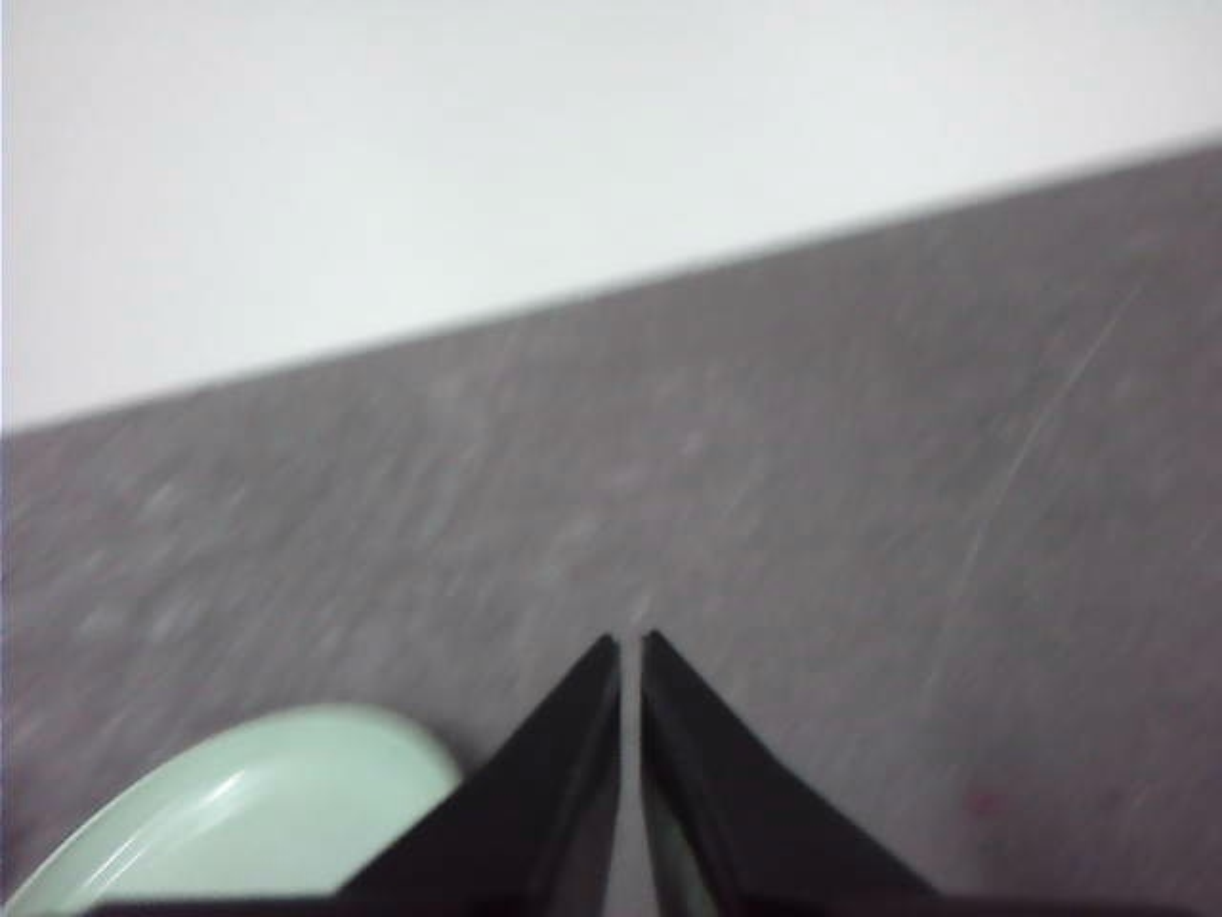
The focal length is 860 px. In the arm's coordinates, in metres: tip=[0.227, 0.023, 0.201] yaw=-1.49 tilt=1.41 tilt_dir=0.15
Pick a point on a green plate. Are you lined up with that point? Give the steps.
Green plate: pixel (277, 807)
Spot straight below the gripper: below the picture
Offset right in the picture ≈ -0.216 m
Offset up in the picture ≈ 0.147 m
Picture right, in the arm's axes = (cos(yaw), sin(yaw)) = (cos(-1.49), sin(-1.49)) = (0.081, -0.997)
Picture up, in the arm's axes = (-sin(yaw), cos(yaw)) = (0.997, 0.081)
Move = offset right * picture right + offset up * picture up = -0.216 * (0.081, -0.997) + 0.147 * (0.997, 0.081) = (0.129, 0.227) m
New position = tip + move = (0.227, 0.023) + (0.129, 0.227) = (0.356, 0.250) m
Length of the move = sqrt(0.129^2 + 0.227^2) = 0.261 m
Lined up (within 0.02 m)? 0.261 >= 0.02, so no
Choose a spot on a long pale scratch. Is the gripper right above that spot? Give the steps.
Long pale scratch: pixel (1045, 415)
Spot straight below the gripper: below the picture
Offset right in the picture ≈ 0.157 m
Offset up in the picture ≈ 0.294 m
Picture right, in the arm's axes = (cos(yaw), sin(yaw)) = (cos(-1.49), sin(-1.49)) = (0.081, -0.997)
Picture up, in the arm's axes = (-sin(yaw), cos(yaw)) = (0.997, 0.081)
Move = offset right * picture right + offset up * picture up = 0.157 * (0.081, -0.997) + 0.294 * (0.997, 0.081) = (0.306, -0.133) m
New position = tip + move = (0.227, 0.023) + (0.306, -0.133) = (0.533, -0.110) m
Length of the move = sqrt(0.306^2 + (-0.133)^2) = 0.334 m
Lined up (within 0.02 m)? 0.334 >= 0.02, so no
